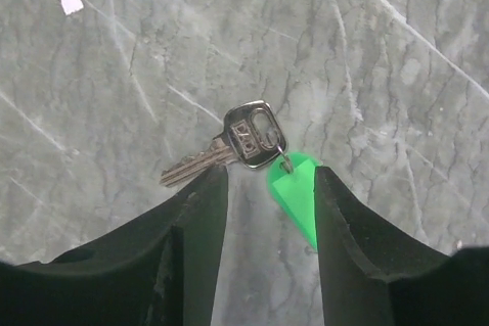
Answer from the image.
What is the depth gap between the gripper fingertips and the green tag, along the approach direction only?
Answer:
0.012 meters
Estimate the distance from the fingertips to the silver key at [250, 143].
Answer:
0.028 meters
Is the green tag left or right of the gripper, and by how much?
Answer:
0.009 meters right
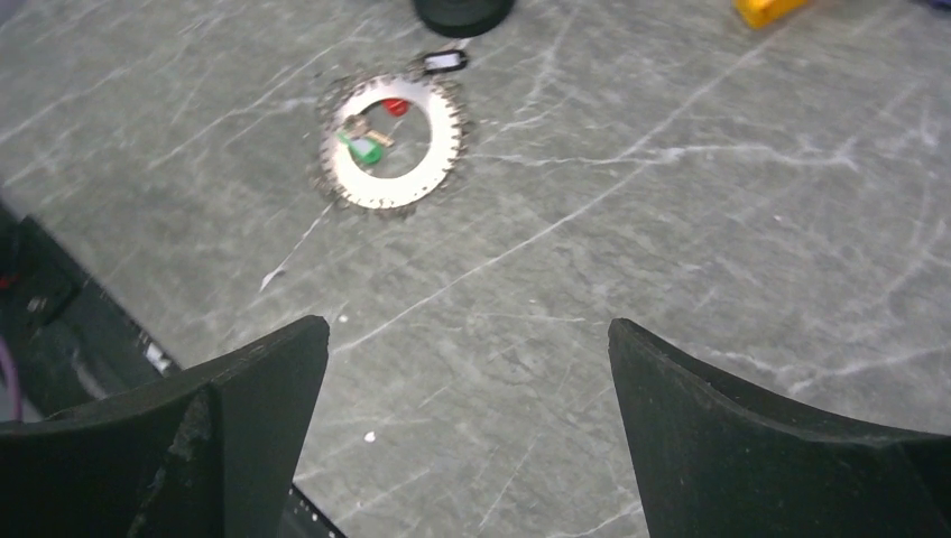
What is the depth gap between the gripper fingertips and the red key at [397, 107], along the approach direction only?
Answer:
0.349 meters
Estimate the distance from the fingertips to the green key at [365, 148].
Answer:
0.368 meters
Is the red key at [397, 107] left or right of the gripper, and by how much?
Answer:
0.082 meters left
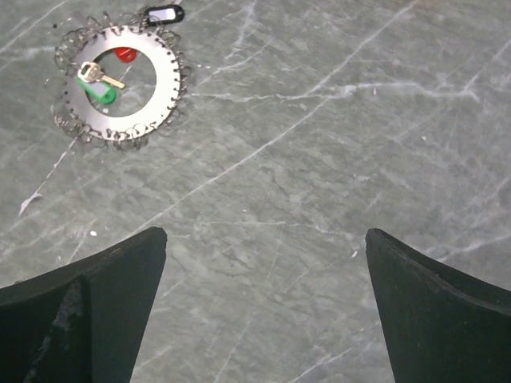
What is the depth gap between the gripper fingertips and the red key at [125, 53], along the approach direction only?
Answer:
0.307 meters
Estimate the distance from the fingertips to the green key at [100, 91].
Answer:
0.349 meters
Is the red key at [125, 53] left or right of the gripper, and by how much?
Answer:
0.176 meters left
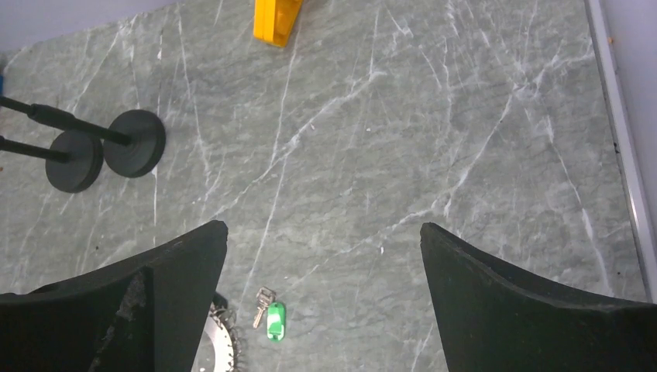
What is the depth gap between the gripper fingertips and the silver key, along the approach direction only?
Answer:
0.089 meters
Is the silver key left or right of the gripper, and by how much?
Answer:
0.084 meters left
